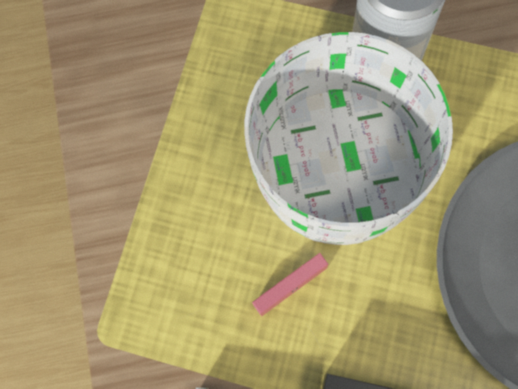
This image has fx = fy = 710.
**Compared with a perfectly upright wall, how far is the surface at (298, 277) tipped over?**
90 deg

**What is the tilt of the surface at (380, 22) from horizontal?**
90 deg

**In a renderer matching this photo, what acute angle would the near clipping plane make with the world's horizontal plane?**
16 deg

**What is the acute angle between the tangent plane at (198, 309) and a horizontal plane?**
0 deg

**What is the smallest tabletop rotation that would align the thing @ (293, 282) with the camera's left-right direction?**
36 deg

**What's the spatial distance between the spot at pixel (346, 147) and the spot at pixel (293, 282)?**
5.2 inches

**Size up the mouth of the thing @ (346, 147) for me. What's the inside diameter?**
5.9 inches

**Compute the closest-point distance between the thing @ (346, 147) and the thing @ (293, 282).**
0.4 inches

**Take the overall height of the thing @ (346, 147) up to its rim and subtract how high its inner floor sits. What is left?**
3.7 inches

